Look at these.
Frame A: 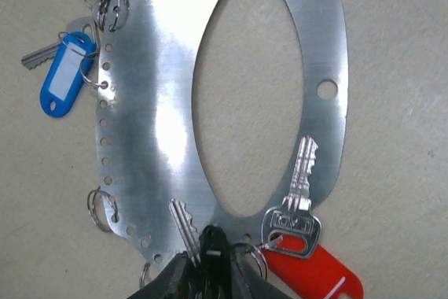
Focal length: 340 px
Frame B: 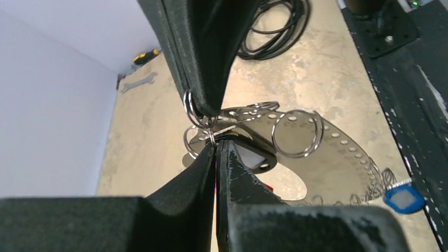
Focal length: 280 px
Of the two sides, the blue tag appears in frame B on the right.
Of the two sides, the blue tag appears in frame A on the left.
